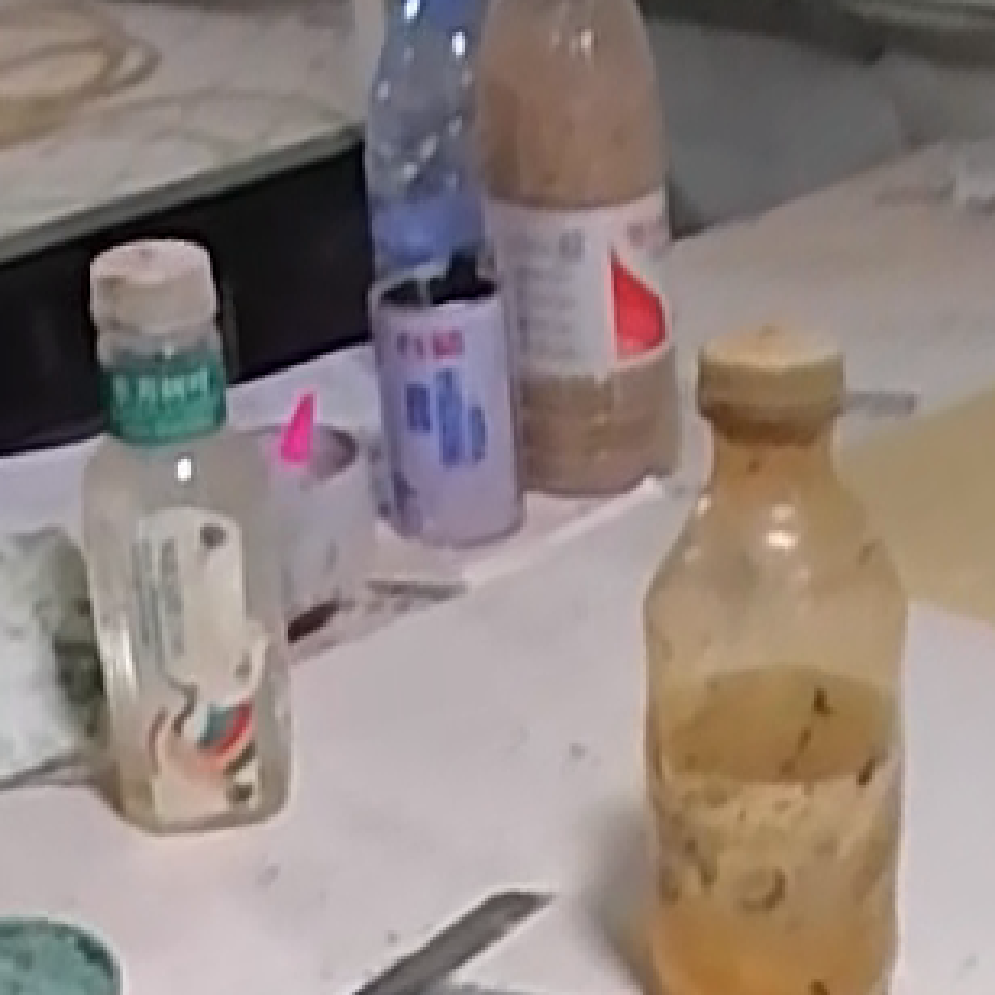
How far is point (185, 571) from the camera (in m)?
0.759
